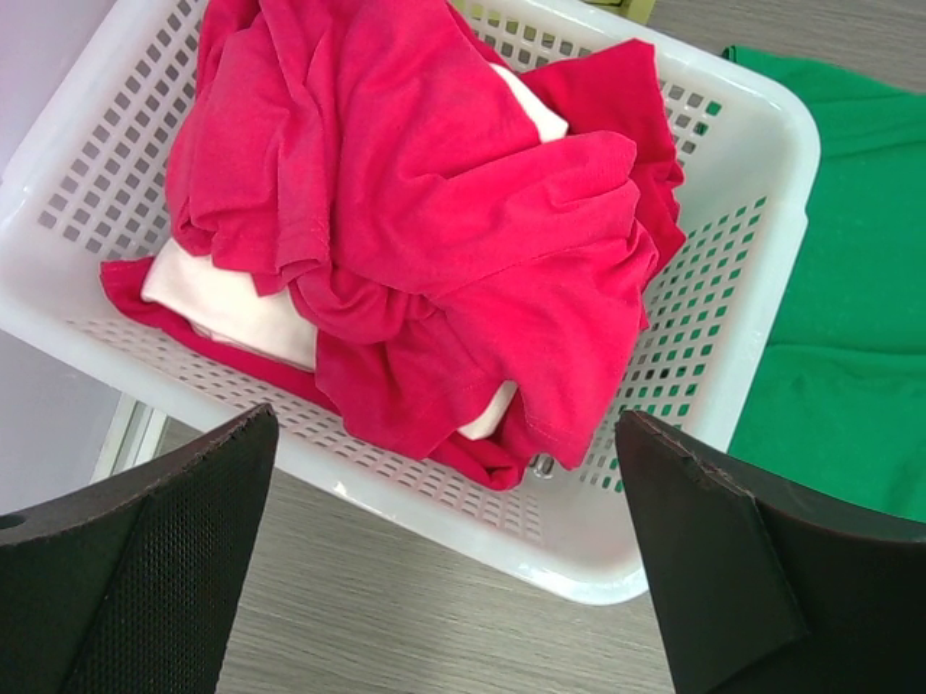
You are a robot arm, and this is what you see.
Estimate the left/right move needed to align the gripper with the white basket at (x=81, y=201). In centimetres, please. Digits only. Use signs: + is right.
-19.3
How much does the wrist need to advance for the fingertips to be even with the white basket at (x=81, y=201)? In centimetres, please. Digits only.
16.5
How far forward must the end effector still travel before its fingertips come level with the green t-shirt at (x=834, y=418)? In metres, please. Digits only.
0.106
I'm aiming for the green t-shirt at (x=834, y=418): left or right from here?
right
